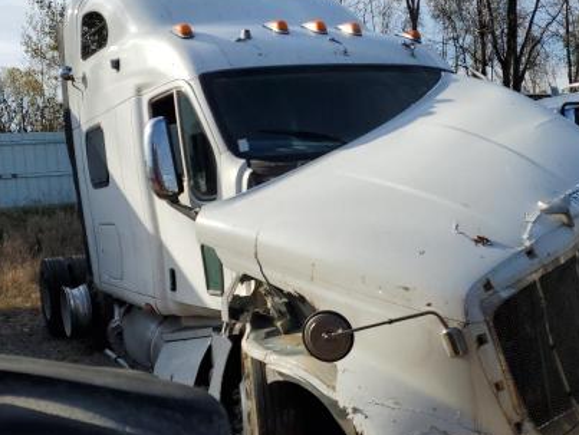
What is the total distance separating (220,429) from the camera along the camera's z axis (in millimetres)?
1985

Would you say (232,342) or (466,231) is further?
(232,342)

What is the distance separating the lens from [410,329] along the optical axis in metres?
3.18

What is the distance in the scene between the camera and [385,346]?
128 inches

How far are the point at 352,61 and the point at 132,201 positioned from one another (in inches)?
71.7

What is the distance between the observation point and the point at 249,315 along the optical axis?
160 inches

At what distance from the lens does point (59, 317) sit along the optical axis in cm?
892

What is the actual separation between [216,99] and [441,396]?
8.07ft

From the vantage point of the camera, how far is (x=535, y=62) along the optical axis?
24.0m

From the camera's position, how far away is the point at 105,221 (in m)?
6.70

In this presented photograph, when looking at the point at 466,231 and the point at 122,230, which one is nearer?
the point at 466,231

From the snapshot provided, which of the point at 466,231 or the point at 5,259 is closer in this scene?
the point at 466,231

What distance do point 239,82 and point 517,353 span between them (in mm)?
2572

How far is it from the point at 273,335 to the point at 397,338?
85 centimetres

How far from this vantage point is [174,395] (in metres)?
2.00

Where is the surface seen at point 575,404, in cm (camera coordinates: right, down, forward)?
(114, 75, 333)

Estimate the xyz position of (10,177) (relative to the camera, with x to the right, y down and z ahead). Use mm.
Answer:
(-7358, -1059, 22545)

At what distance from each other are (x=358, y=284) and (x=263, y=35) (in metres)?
2.67

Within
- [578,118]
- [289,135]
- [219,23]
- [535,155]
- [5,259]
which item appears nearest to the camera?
[535,155]

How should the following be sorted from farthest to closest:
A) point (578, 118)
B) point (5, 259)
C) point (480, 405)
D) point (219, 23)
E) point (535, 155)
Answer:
point (5, 259)
point (578, 118)
point (219, 23)
point (535, 155)
point (480, 405)

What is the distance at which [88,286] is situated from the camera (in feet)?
27.0

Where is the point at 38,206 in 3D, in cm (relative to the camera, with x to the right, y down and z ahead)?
(-646, -29, 2191)

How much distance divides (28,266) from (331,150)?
9.49 m
